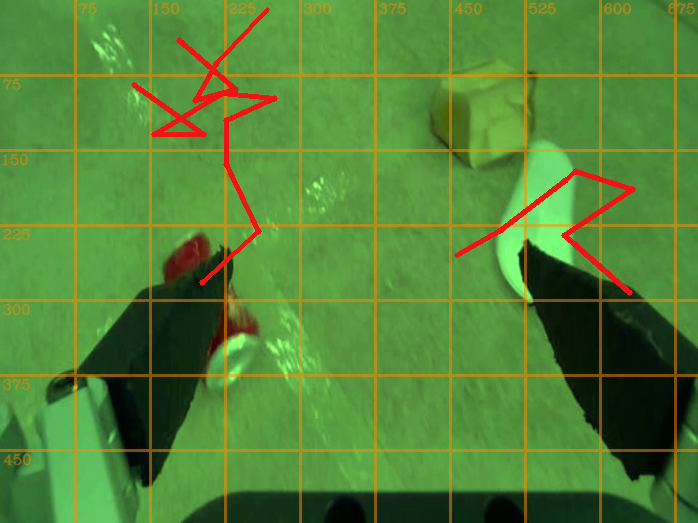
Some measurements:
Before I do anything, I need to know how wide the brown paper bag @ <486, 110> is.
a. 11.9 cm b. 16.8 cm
b

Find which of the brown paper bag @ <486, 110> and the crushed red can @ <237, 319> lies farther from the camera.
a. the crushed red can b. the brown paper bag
b

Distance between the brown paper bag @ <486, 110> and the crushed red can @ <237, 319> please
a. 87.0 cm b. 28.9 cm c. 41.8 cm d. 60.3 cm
c

